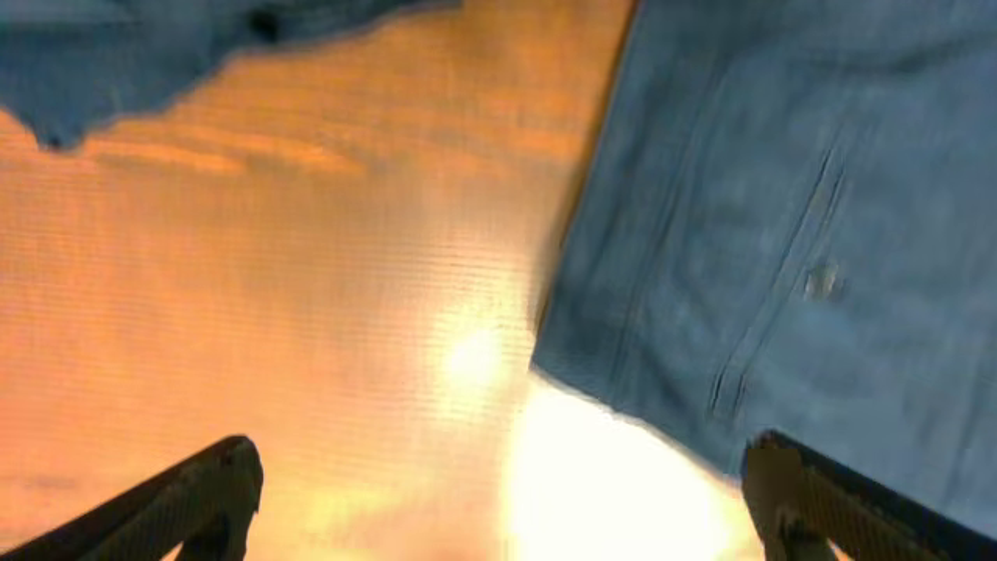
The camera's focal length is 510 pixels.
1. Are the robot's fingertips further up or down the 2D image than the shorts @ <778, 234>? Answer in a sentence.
In the 2D image, the robot's fingertips appear further down.
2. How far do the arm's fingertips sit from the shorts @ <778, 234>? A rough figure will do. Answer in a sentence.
Measured at the fingertips, my distance to the shorts @ <778, 234> is 8 in.
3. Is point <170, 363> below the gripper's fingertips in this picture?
No.
